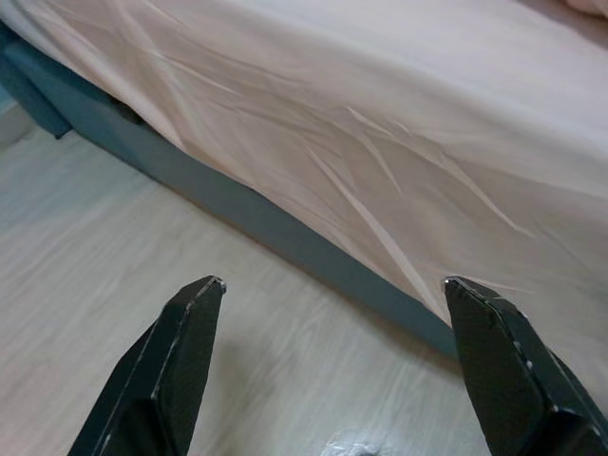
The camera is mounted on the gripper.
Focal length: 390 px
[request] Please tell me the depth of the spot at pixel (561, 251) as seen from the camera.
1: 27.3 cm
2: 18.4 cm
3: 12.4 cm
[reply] 1
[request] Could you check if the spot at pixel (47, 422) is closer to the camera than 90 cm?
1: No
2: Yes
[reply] 2
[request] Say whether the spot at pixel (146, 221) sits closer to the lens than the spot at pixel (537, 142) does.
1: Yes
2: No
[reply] 2
